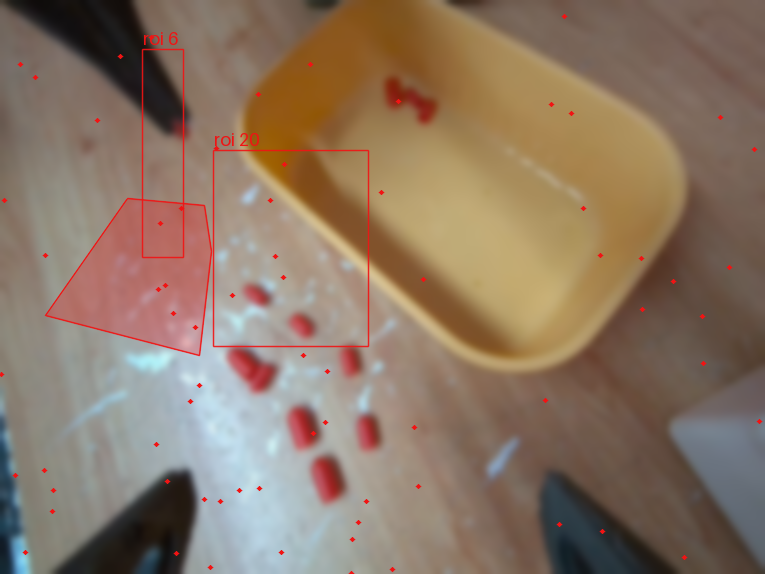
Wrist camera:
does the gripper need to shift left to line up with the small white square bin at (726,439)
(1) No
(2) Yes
1
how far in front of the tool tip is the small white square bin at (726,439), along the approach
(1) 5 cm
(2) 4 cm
1
